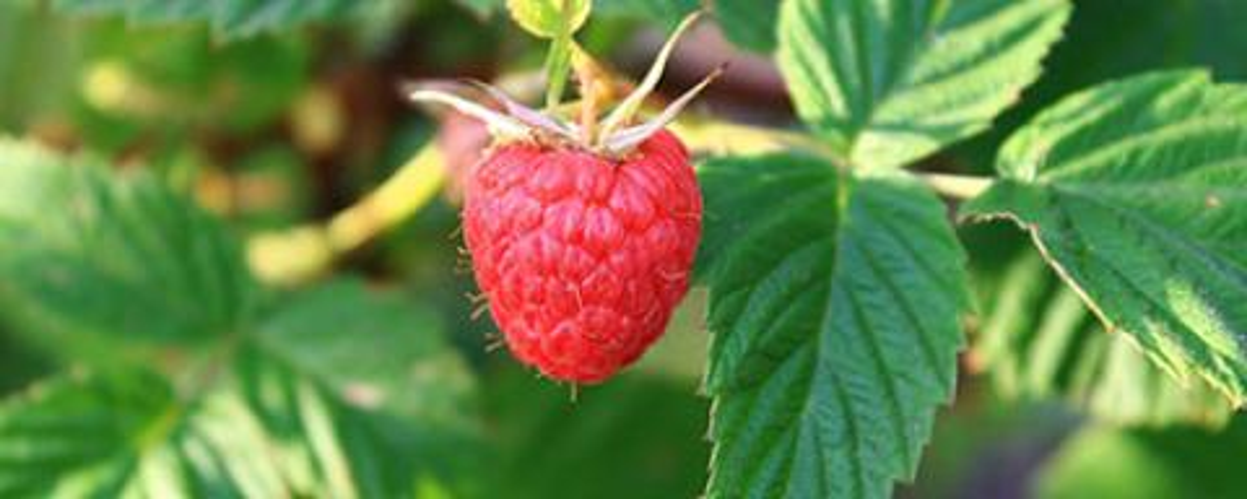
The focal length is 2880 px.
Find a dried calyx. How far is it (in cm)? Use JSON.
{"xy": [562, 128], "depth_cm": 23.0}
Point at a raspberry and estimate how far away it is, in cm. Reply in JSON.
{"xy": [580, 222], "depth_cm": 22.7}
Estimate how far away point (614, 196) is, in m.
0.23
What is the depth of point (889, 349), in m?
0.24
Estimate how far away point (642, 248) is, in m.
0.23
